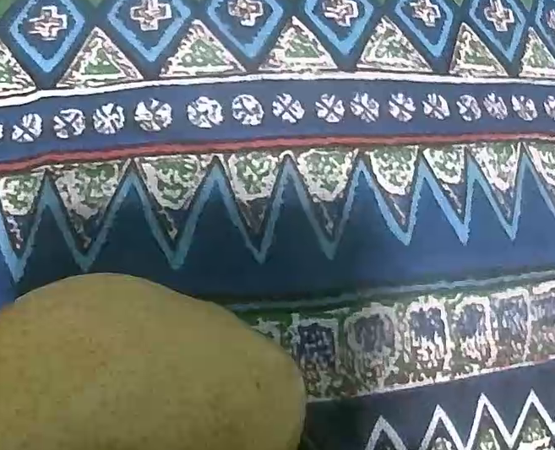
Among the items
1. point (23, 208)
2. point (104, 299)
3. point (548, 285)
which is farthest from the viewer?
point (548, 285)

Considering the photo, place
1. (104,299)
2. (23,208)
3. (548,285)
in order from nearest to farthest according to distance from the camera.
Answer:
(104,299)
(23,208)
(548,285)

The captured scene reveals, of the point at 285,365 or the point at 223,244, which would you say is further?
the point at 223,244

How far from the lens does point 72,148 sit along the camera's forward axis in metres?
0.15

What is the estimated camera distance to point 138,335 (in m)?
0.09

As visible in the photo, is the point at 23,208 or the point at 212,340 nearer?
the point at 212,340

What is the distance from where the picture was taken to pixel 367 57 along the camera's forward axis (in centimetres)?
18.3

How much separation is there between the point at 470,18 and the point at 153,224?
0.15m

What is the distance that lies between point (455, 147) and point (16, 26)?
15.9 centimetres

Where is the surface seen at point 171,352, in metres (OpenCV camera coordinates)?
(-0.018, 0.022, 0.087)

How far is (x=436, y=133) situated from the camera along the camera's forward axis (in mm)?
180

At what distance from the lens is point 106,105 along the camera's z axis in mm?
161

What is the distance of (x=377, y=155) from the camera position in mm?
173

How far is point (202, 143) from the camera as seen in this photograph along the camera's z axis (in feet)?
0.54

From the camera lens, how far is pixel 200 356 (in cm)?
9.0

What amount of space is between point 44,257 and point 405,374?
11.5 centimetres

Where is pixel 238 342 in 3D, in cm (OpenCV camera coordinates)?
(-0.7, 2.2, 9.8)

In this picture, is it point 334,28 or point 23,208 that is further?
point 334,28

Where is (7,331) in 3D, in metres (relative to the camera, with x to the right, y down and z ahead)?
(-0.048, 0.019, 0.083)

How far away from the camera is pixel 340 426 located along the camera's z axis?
0.14 meters

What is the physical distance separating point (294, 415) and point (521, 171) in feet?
0.44

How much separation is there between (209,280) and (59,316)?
0.07 metres

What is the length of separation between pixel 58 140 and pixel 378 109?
0.356 feet
